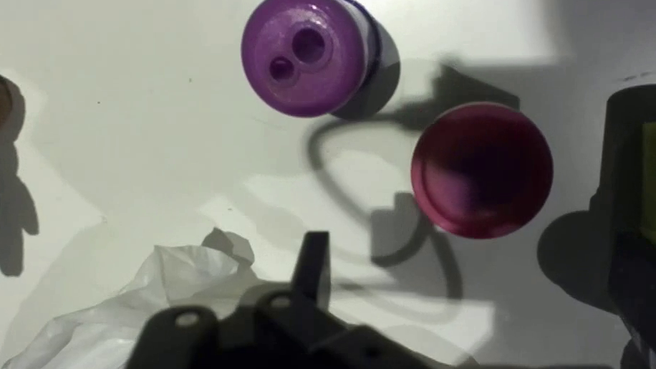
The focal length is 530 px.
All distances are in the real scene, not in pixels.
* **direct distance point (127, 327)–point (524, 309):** 19.4 cm
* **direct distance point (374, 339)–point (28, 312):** 30.2 cm
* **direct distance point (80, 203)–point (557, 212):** 24.7 cm
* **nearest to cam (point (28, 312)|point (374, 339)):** point (374, 339)
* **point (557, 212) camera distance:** 23.7 cm
